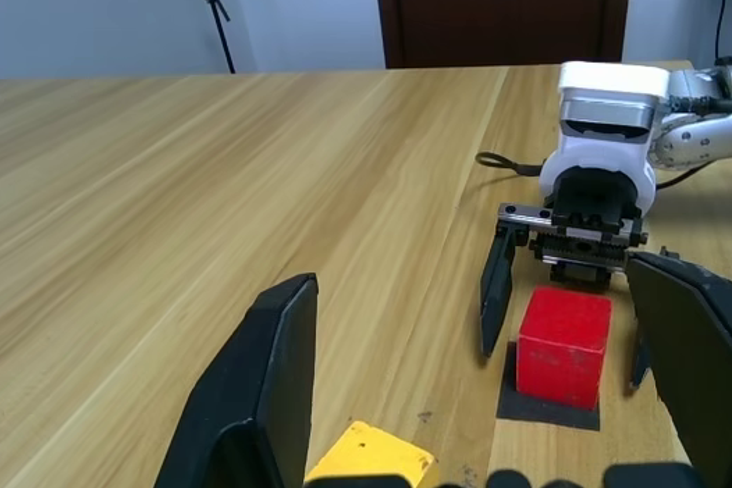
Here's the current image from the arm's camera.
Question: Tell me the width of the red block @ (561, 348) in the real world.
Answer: 0.039 m

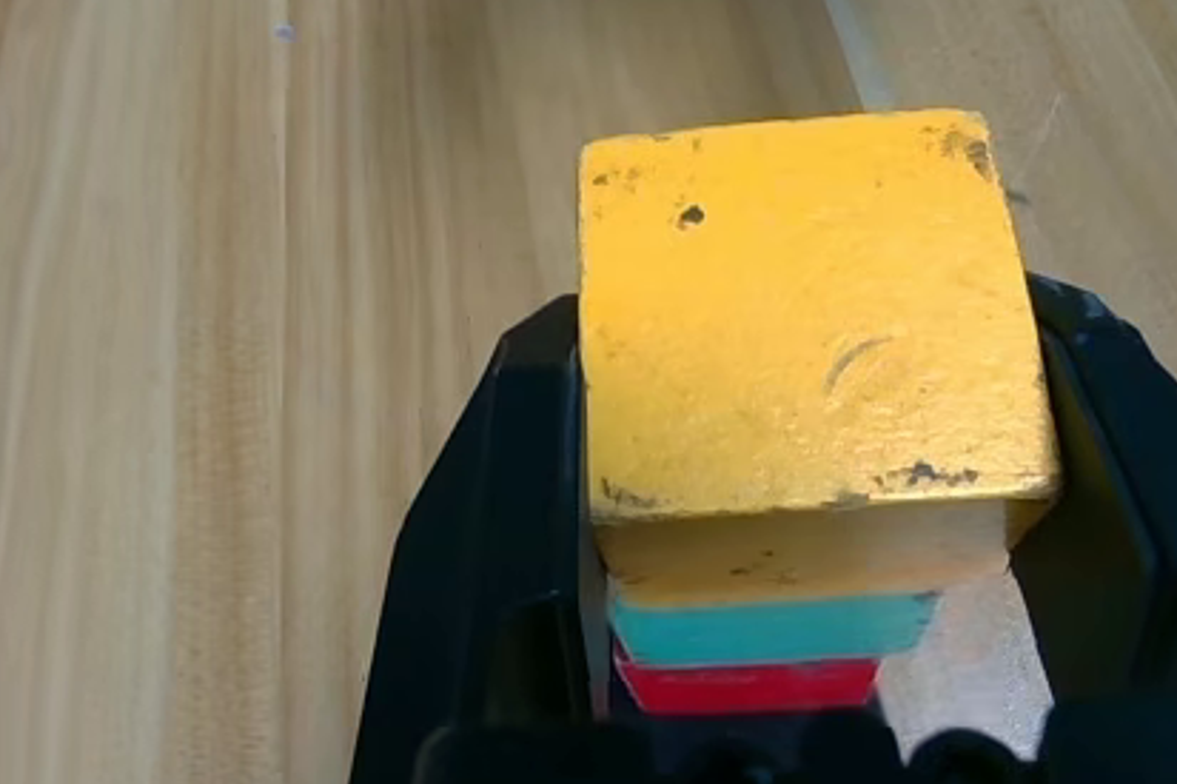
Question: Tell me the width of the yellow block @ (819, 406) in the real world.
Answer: 0.039 m

